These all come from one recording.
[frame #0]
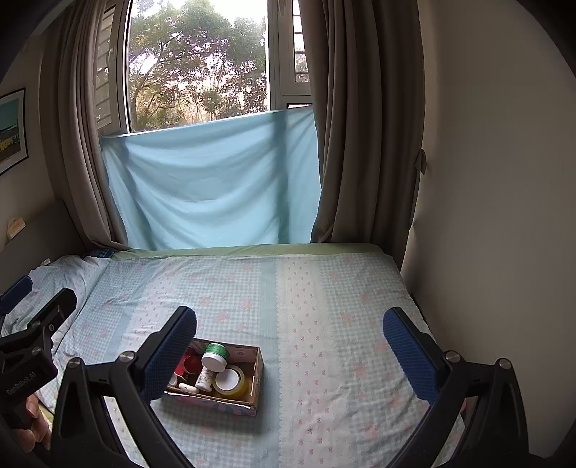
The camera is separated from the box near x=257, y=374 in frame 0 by 49.2 centimeters.
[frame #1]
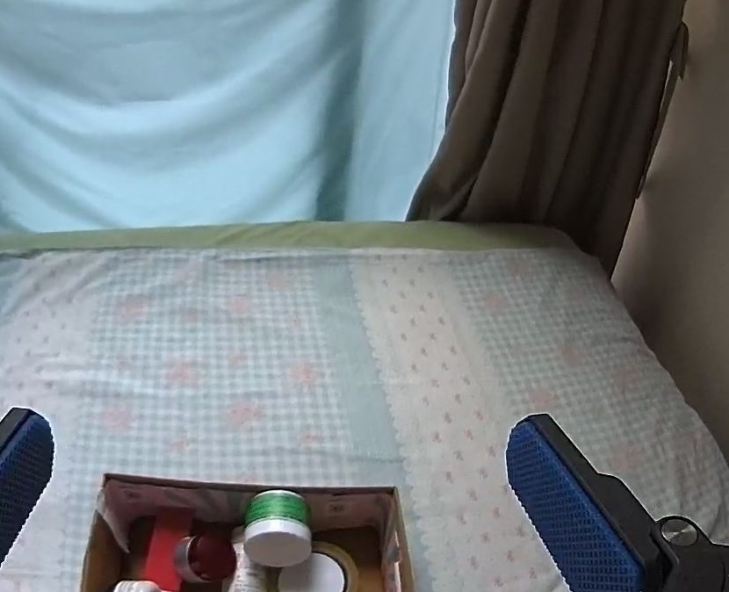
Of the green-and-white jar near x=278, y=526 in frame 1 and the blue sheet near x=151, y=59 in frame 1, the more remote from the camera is the blue sheet.
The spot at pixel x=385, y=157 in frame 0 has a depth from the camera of 85.8 centimeters.
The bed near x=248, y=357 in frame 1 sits 77.6 centimeters from the camera.
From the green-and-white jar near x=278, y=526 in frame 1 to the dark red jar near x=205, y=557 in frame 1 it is 8.4 centimeters.
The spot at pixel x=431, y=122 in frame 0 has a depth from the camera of 69.4 centimeters.
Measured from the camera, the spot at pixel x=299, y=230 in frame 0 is 130.0 centimeters away.
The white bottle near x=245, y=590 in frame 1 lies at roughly 49.1 centimeters from the camera.
